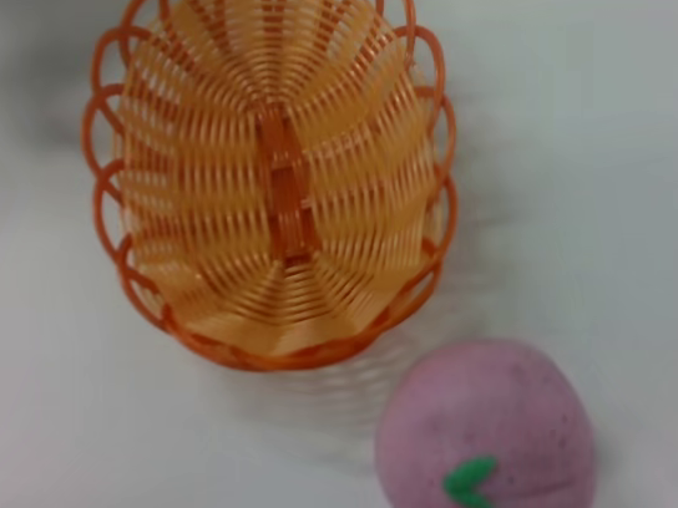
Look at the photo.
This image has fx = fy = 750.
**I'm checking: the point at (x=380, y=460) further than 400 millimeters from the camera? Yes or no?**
No.

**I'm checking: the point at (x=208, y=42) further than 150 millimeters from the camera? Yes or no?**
Yes.

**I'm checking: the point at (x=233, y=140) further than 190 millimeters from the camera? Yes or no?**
Yes.

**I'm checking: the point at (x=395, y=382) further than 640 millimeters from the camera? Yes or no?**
No.

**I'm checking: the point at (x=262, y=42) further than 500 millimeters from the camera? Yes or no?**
No.

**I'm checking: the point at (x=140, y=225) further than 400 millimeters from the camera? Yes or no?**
No.

